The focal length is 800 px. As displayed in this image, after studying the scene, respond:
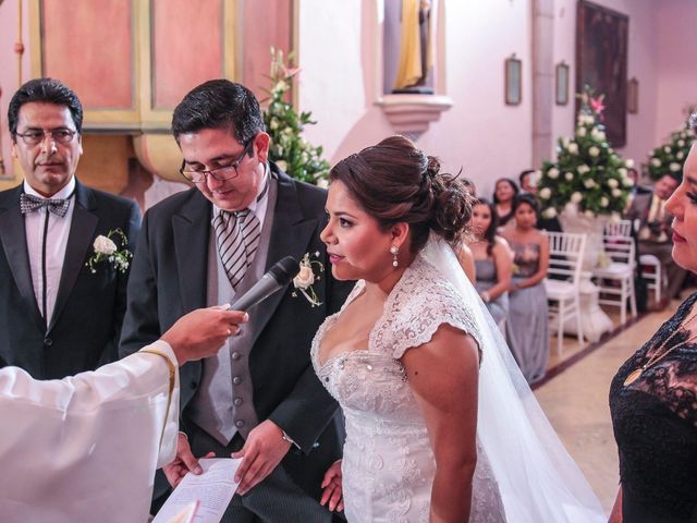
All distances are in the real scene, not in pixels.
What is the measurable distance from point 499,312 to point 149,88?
10.0ft

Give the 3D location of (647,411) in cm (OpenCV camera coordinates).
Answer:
(53, 27, 144)

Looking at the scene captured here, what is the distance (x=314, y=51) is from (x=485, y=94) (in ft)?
9.80

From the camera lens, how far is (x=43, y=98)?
2727mm

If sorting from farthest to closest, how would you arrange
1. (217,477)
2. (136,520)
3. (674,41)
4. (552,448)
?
1. (674,41)
2. (552,448)
3. (217,477)
4. (136,520)

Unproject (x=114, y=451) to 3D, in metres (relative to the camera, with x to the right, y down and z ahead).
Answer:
(-0.47, 0.38, 1.62)

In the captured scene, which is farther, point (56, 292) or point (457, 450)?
point (56, 292)

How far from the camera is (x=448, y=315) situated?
1.72 metres

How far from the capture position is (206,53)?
4066 millimetres

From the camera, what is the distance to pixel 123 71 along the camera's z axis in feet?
13.4

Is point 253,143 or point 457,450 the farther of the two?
point 253,143

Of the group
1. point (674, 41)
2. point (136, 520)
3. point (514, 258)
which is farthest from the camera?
point (674, 41)

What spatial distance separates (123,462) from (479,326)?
2.93 feet

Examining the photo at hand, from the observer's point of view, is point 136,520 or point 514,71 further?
point 514,71

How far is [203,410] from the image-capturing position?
7.21 ft

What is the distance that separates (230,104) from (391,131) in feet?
15.4

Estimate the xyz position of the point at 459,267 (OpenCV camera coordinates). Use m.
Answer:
(0.28, 0.02, 2.05)

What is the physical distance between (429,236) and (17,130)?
63.5 inches

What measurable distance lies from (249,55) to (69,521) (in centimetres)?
320

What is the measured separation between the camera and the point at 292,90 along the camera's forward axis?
15.7 ft

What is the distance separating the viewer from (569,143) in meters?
7.73

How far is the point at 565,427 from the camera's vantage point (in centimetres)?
517

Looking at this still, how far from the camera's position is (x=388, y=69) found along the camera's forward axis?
265 inches
